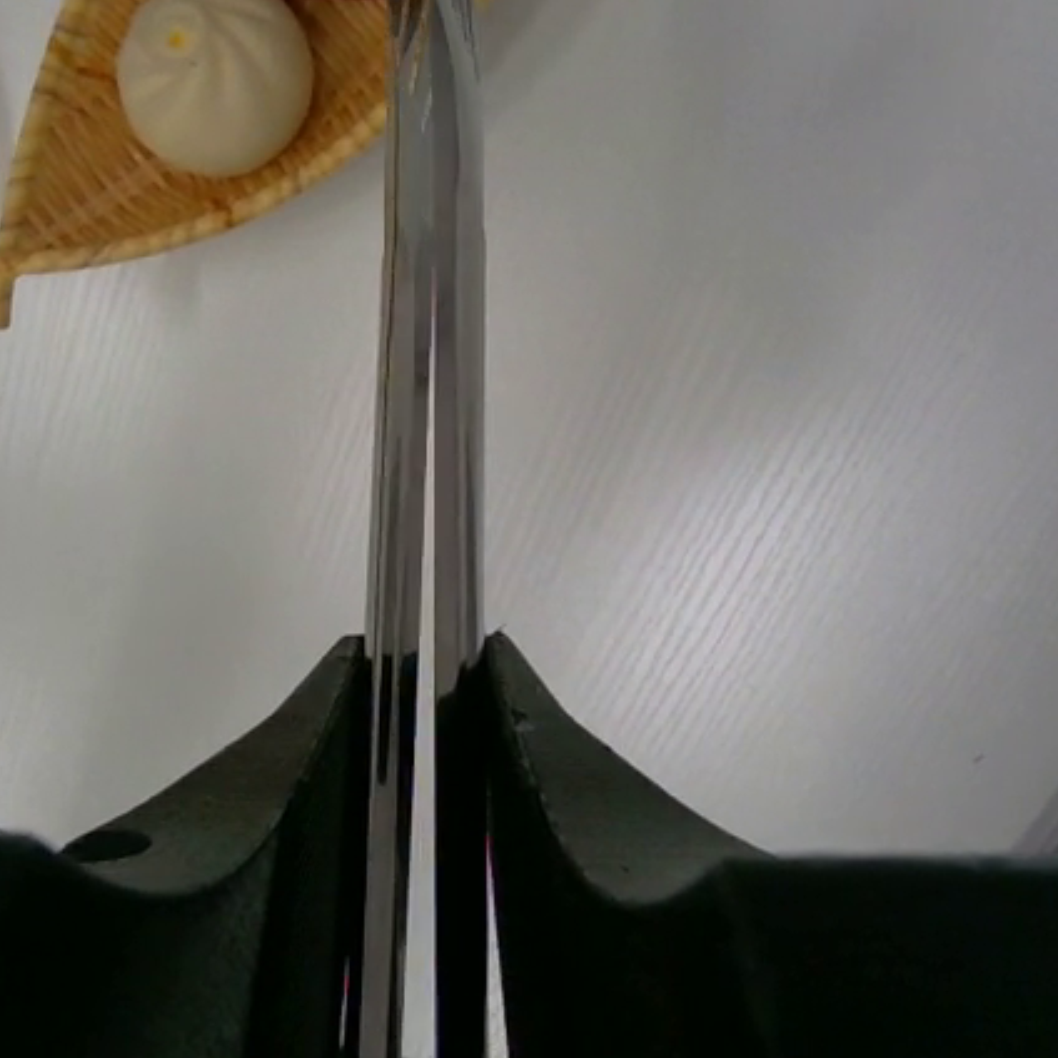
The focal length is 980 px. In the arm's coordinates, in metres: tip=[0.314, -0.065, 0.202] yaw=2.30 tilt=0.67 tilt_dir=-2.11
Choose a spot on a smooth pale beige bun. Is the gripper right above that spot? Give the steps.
Smooth pale beige bun: pixel (213, 61)
Going straight down, the gripper lands at: (557, 459)
Offset right in the picture ≈ -0.097 m
Offset up in the picture ≈ 0.119 m
Picture right, in the arm's axes = (cos(yaw), sin(yaw)) = (cos(2.30), sin(2.30)) = (-0.666, 0.746)
Picture up, in the arm's axes = (-sin(yaw), cos(yaw)) = (-0.746, -0.666)
Move = offset right × picture right + offset up × picture up = -0.097 × (-0.666, 0.746) + 0.119 × (-0.746, -0.666) = (-0.024, -0.152) m
Goal = tip + move = (0.314, -0.065) + (-0.024, -0.152) = (0.290, -0.217) m
Length of the move = √((-0.024)² + (-0.152)²) = 0.154 m
Lined up (within 0.02 m)? 0.154 ≥ 0.02, so no
